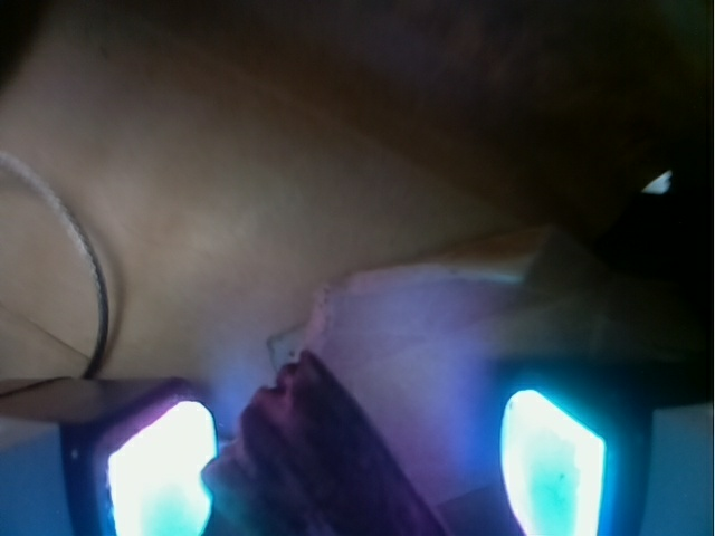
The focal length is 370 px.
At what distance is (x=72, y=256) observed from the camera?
6.6 cm

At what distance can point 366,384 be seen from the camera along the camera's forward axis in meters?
0.07

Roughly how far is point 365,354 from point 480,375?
2.4 cm

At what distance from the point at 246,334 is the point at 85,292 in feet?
0.10

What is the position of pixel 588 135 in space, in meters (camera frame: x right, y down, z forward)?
(0.052, -0.029, 0.074)

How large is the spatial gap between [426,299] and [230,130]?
5.0 cm

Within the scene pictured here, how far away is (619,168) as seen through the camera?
2.91 inches

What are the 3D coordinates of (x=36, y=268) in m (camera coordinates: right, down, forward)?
(-0.057, -0.001, 0.065)

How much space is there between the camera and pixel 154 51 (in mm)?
69

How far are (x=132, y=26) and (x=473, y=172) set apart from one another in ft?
0.25

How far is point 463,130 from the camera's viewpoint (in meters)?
0.07

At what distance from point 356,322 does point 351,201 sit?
24 mm

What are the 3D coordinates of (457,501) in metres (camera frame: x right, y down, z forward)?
(0.023, 0.045, 0.070)

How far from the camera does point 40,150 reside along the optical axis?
0.07 m

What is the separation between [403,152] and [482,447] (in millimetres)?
61

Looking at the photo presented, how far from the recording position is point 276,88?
0.07 meters

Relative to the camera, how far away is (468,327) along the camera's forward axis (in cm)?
7.2

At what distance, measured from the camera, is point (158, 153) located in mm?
69
